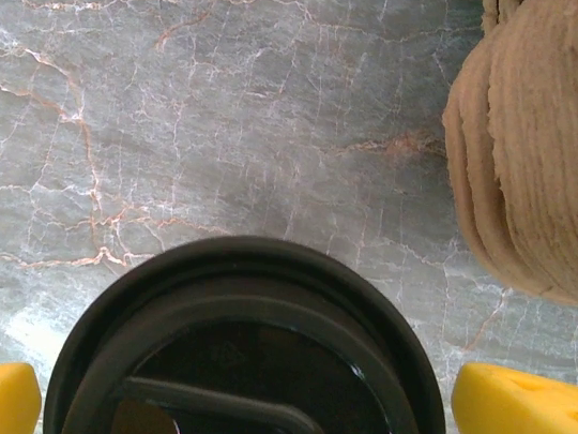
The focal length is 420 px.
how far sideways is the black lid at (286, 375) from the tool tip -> 0.008 m to the right, more or less.
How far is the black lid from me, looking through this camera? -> Somewhere near 0.081 m.
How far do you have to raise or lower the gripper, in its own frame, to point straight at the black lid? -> That's 0.011 m up, gripper frame.
